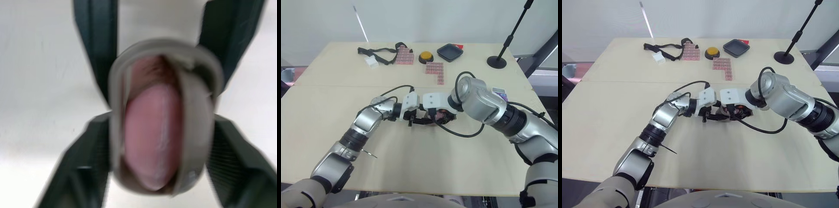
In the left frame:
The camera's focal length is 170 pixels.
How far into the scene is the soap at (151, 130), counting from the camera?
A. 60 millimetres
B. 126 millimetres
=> A
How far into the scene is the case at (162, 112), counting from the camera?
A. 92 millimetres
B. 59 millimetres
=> B
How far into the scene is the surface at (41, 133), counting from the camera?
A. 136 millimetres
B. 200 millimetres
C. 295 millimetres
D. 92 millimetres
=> A
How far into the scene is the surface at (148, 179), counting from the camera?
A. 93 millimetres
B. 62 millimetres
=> B
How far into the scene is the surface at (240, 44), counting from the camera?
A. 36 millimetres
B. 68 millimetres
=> B
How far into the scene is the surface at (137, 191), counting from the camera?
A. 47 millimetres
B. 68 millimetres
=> B
